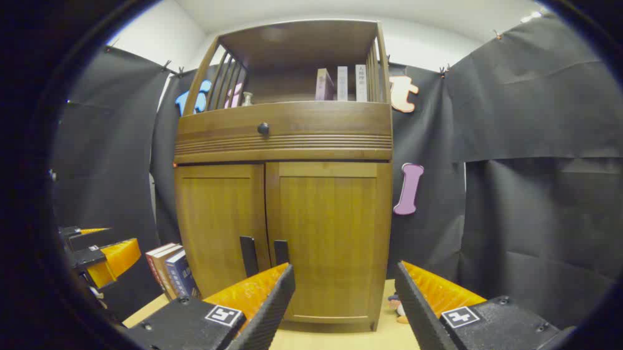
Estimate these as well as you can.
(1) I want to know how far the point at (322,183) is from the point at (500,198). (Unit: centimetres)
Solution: 79 cm.
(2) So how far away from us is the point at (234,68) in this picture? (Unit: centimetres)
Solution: 68 cm.
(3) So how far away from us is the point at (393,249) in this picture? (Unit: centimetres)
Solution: 93 cm.
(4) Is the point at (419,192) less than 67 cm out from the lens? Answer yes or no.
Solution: No.
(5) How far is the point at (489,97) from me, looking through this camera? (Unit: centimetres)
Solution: 60 cm.
